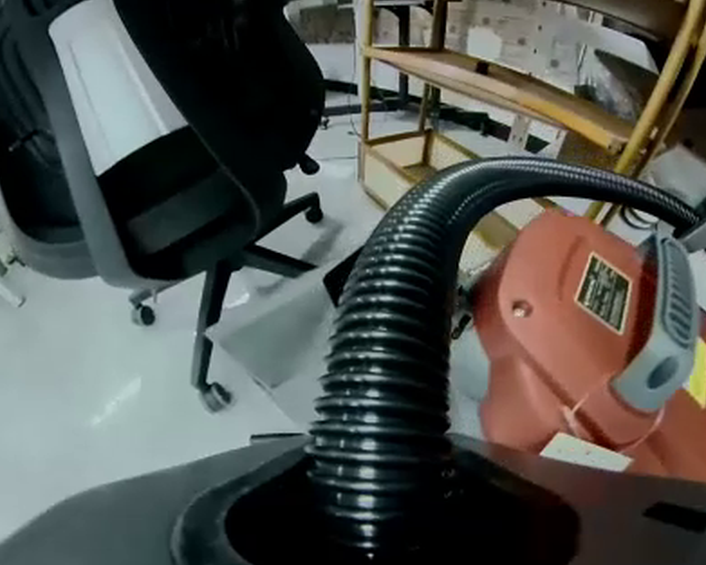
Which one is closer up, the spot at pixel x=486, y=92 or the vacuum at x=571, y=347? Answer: Looks like the vacuum at x=571, y=347.
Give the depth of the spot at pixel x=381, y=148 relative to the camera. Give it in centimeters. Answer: The depth is 87.1 centimeters.
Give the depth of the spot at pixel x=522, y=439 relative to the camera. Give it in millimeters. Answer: Roughly 135 millimeters.
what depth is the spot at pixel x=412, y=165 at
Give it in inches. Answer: About 38.7 inches from the camera.
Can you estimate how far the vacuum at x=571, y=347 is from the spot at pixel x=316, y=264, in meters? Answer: The distance is about 0.699 meters.
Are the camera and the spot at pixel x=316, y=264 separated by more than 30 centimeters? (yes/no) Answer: Yes.
